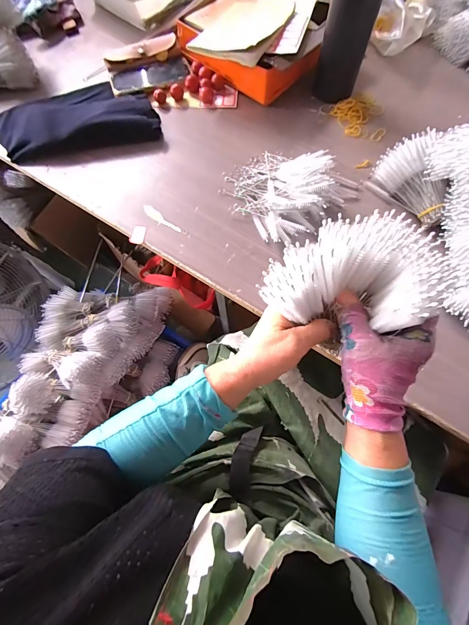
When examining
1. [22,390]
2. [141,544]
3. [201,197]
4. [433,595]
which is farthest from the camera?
[22,390]

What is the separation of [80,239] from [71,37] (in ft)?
1.913

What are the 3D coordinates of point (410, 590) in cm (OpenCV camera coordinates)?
(14.0, 22.1, 23.9)

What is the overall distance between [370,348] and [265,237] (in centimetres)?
28.2

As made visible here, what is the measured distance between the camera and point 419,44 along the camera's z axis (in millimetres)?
648

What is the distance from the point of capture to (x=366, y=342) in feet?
0.857

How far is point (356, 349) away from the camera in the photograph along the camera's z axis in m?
0.263

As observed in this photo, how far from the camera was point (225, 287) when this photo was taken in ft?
1.537

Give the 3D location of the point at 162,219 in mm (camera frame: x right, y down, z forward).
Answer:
(-123, -158, 512)

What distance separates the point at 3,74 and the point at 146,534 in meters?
0.812

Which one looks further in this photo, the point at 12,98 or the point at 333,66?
the point at 12,98

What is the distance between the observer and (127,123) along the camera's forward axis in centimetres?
53.9

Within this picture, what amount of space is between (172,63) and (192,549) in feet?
2.655

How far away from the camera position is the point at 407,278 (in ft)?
0.769

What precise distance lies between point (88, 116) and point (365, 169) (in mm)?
510

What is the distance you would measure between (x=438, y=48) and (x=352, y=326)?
750 mm

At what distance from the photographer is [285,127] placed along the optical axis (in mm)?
588

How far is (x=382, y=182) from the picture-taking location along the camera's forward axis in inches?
20.33

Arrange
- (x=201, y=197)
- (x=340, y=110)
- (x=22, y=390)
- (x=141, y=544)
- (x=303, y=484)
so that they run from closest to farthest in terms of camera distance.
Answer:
(x=141, y=544)
(x=303, y=484)
(x=201, y=197)
(x=340, y=110)
(x=22, y=390)

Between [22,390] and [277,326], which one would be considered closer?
[277,326]

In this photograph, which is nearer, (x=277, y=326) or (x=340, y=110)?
(x=277, y=326)

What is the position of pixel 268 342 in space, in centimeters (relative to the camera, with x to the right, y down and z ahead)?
(3.3, 2.9, 28.7)

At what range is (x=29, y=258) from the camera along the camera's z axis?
95.6cm
